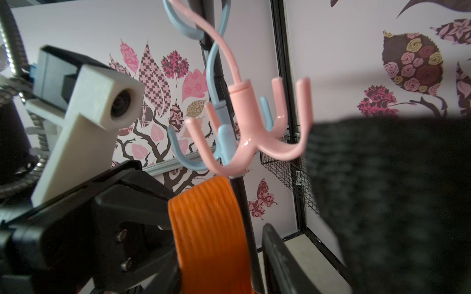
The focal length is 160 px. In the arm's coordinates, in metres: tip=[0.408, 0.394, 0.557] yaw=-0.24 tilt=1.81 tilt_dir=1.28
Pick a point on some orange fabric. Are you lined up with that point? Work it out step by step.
Orange fabric: pixel (213, 227)
Where the gripper would land if lowered straight down: (230, 235)
Gap right in the image ≈ -0.005 m
Gap up in the image ≈ -0.015 m (as if seen from straight overhead; perspective puts the point's pixel above the landing spot)
Image right, in the arm's axes = (cos(yaw), sin(yaw)) = (cos(-0.24), sin(-0.24)) = (0.971, -0.238)
Image up, in the arm's axes = (-sin(yaw), cos(yaw)) = (0.238, 0.971)
Move = gap right × image right + gap up × image up = -0.005 × (0.971, -0.238) + (-0.015) × (0.238, 0.971) = (-0.008, -0.013) m
Goal = tip + move = (0.408, 0.394) + (-0.008, -0.013) = (0.400, 0.381) m
Distance to move = √((-0.008)² + (-0.013)²) = 0.015 m
Lined up (within 0.02 m)? 0.015 < 0.02, so yes
